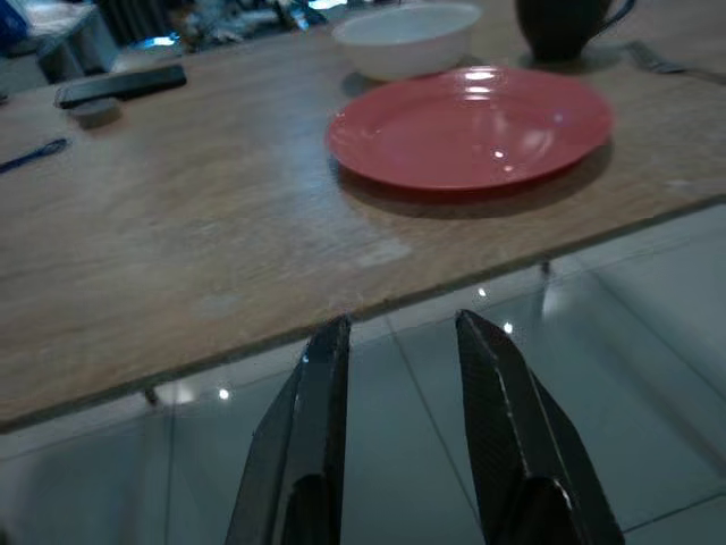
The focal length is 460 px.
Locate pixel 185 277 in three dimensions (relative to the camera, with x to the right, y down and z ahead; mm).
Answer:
(-110, 5, 282)

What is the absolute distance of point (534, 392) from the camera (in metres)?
0.079

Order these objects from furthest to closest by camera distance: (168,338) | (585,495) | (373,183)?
(373,183), (168,338), (585,495)

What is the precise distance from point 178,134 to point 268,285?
29.3cm

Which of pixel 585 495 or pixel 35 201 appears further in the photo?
pixel 35 201

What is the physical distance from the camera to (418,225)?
0.943ft

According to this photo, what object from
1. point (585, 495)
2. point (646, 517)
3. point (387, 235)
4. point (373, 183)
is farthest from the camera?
point (646, 517)

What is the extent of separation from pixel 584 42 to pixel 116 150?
1.574 ft

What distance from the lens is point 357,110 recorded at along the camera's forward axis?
1.313ft

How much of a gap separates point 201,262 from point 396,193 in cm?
13.7

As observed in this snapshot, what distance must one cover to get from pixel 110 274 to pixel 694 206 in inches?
13.91

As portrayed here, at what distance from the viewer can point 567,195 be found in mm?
285

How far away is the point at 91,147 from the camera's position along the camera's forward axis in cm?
46.9

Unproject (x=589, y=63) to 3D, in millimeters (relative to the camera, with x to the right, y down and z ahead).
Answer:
(224, -207, 462)

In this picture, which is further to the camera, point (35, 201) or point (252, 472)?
point (35, 201)

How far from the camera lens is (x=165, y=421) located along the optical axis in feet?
3.280

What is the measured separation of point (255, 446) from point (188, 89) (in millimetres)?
625

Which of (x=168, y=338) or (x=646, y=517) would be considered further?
(x=646, y=517)

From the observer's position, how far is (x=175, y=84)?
1.964 ft

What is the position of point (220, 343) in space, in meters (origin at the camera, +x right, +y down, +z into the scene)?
(-0.073, 0.037, 0.232)

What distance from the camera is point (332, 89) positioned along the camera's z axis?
1.694 ft

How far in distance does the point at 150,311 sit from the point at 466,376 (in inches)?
8.44

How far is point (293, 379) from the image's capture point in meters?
0.083
